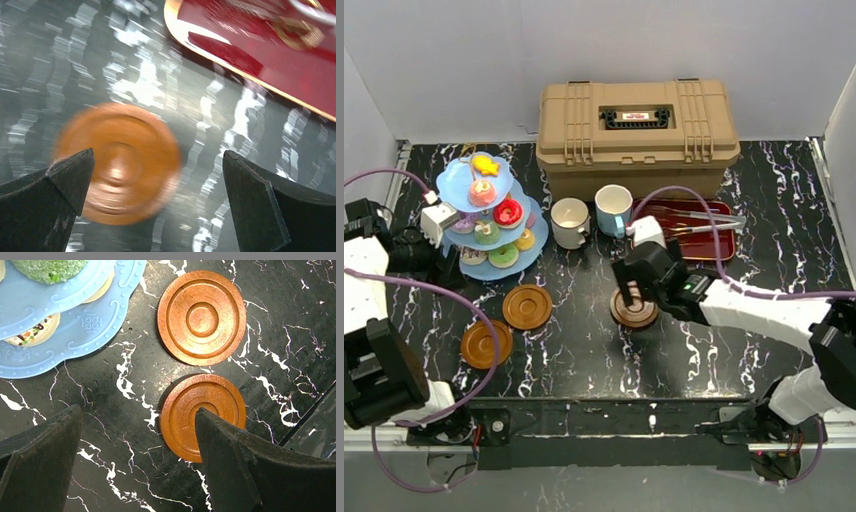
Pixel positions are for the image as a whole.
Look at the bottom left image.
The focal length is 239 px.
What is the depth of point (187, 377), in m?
0.283
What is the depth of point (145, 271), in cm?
26.9
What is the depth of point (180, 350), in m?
0.280
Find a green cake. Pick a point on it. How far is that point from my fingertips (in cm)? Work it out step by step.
Where the fingertips would meet: at (137, 410), depth ≈ 14.9 cm
Green cake: at (47, 261), depth ≈ 14.0 cm
Ahead = object depth - fingertip depth = 14.0 - 14.9 = -0.9 cm
Right of the fingertips ≈ -5.3 cm
Down from the fingertips ≈ -8.9 cm
Distance = √(ahead² + right² + down²) = √((-0.9)² + (-5.3)² + (-8.9)²) = 10.4 cm
